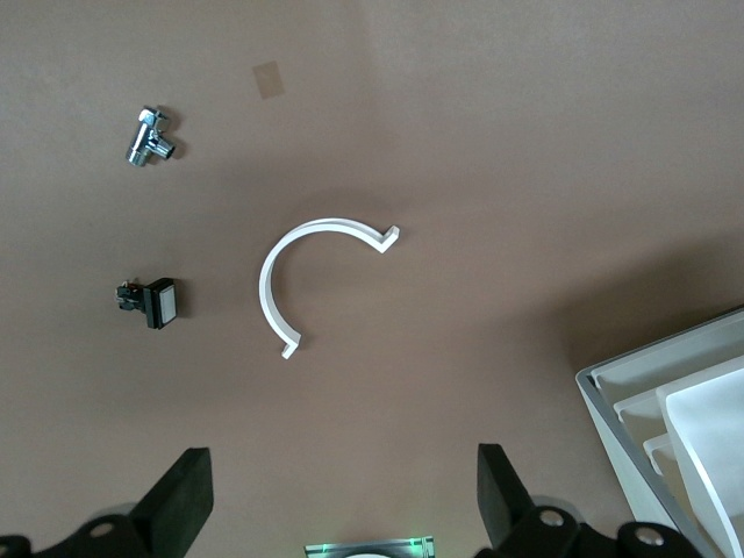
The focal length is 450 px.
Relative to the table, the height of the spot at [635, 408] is 8.6 cm.
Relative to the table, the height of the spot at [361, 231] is 1.7 cm.
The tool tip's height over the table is 34.1 cm.
